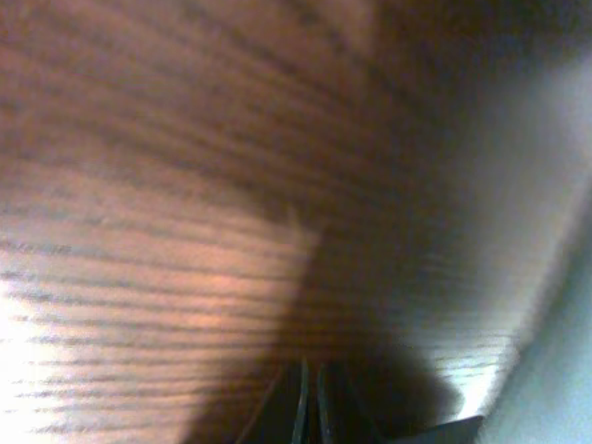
viewer distance to the point at (215, 270) (inches) ... 4.5
deeper object, the point at (182, 408) vs the point at (92, 375) ... point at (182, 408)
the point at (534, 299) compared to the point at (62, 112), nearer ... point at (62, 112)
depth at the point at (218, 36) (inches) ... 3.6
